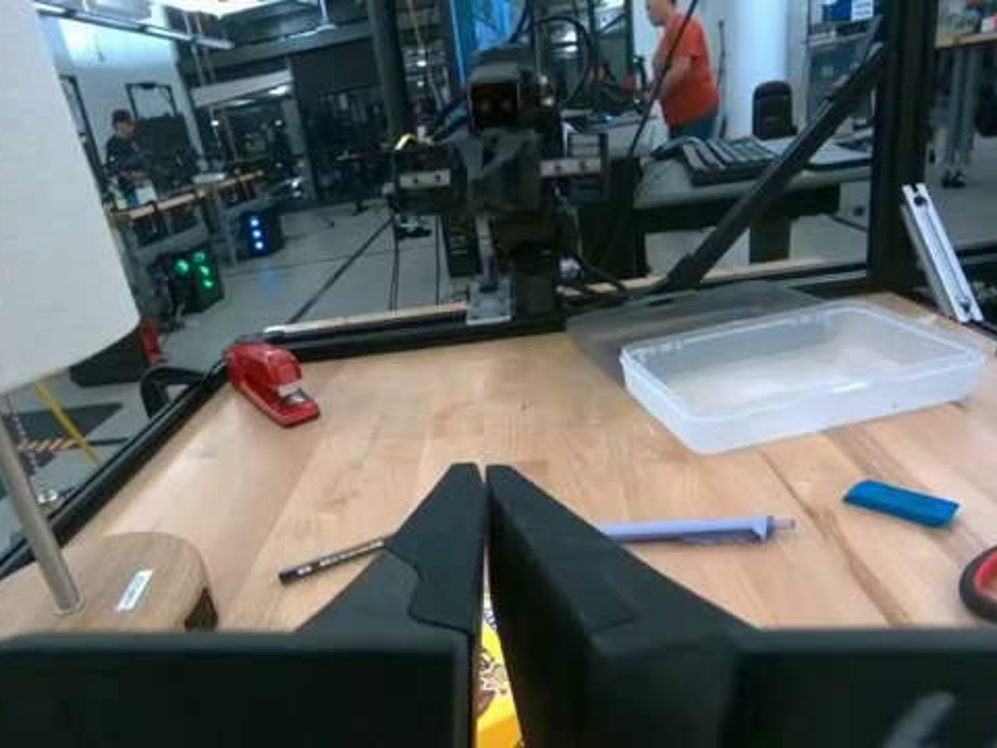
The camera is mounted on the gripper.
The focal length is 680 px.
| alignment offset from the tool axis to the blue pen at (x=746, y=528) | 16.4 centimetres right, then 14.3 centimetres down. |
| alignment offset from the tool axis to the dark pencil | 5.8 centimetres left, then 18.4 centimetres down. |
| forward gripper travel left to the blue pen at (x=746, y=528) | 21.7 centimetres. |
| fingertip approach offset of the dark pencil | 25.3 centimetres. |
